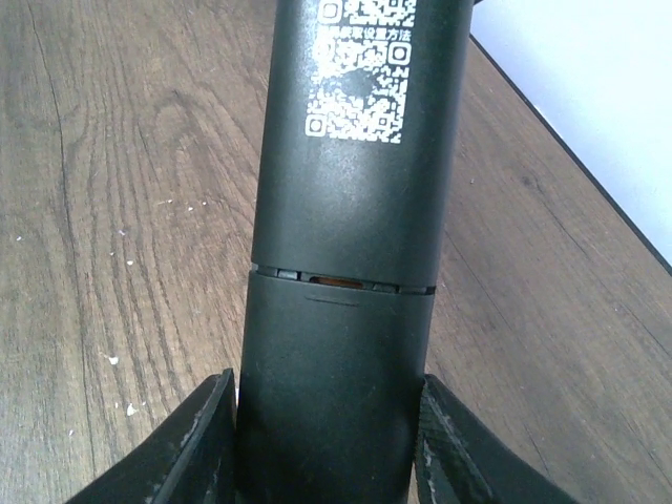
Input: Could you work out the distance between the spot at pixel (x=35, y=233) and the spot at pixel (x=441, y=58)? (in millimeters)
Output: 303
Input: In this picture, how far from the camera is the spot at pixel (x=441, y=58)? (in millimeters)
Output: 79
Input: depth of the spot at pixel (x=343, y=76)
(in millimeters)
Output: 77
